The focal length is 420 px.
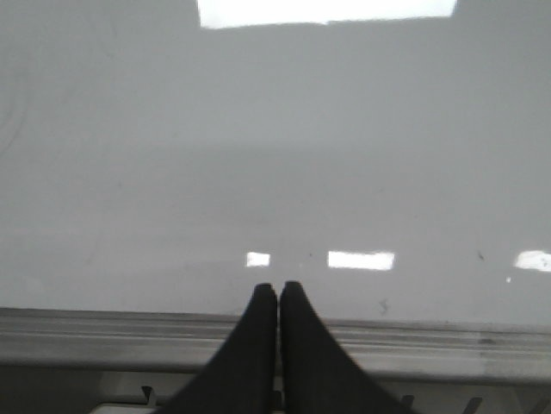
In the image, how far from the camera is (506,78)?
0.529ft

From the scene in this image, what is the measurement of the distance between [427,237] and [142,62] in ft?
0.42

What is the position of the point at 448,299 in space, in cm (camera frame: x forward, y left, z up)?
(15.8, -6.3, -3.8)

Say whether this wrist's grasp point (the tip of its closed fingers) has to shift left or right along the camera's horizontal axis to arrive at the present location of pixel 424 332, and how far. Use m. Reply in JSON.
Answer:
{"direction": "right", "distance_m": 0.053}

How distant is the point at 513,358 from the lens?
15.3cm

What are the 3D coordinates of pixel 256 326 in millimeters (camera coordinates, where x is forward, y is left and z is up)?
(88, 5, -27)

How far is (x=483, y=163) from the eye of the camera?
0.16 meters

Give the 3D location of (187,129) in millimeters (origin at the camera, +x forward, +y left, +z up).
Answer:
(164, 36, 26)

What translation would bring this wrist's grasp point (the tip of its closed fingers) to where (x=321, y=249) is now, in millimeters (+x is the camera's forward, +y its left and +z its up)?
(43, -16, 12)

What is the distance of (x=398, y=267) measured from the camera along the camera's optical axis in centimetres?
15.9

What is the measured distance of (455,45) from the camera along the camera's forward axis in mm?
162

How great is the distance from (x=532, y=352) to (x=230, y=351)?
0.13m

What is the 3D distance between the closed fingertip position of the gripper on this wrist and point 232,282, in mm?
48

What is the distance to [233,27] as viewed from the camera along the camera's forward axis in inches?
6.49

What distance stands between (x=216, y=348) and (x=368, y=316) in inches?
2.27

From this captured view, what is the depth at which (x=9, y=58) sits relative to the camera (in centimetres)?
16.7

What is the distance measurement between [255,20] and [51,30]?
8.0cm

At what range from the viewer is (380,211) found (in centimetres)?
16.0

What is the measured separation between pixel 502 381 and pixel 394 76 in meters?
0.12

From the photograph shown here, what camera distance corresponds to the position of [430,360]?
0.15m

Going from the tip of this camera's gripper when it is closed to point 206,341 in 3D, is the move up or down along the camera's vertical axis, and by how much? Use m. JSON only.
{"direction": "down", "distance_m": 0.021}

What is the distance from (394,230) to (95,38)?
0.14 m
